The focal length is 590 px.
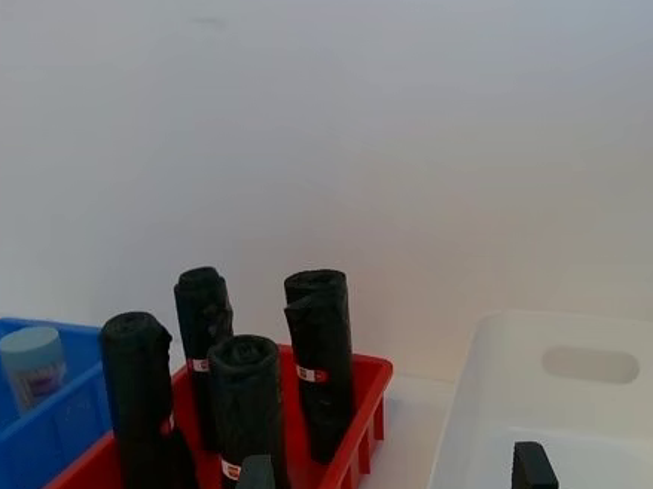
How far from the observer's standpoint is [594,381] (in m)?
0.471

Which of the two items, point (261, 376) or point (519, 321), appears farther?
point (519, 321)

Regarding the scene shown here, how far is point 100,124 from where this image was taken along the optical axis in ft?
2.138

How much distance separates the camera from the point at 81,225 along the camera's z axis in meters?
0.705

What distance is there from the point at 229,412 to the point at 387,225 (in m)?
0.287

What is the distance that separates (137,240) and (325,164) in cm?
24.9

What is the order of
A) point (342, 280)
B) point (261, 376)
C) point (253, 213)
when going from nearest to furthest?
1. point (261, 376)
2. point (342, 280)
3. point (253, 213)

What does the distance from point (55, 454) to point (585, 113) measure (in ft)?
1.679

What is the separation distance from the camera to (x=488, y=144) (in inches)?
20.06

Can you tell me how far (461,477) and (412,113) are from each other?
0.311 metres

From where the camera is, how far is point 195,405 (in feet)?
1.636

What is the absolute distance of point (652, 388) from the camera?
17.75 inches

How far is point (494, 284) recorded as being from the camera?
54.6 centimetres

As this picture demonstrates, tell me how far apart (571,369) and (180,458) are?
321 mm

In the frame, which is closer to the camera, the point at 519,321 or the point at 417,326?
the point at 519,321

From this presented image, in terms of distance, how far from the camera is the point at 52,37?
2.097 feet

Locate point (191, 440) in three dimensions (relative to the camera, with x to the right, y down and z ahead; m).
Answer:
(-0.115, 0.168, 0.502)

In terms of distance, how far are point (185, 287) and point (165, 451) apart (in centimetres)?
12.3

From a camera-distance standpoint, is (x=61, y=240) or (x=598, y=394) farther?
(x=61, y=240)

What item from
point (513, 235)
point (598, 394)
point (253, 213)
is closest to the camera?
point (598, 394)

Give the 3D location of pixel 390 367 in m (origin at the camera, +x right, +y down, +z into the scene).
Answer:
(0.055, 0.106, 0.495)

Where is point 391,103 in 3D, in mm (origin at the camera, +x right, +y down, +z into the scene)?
(60, -126, 531)

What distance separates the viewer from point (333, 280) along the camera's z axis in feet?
1.438
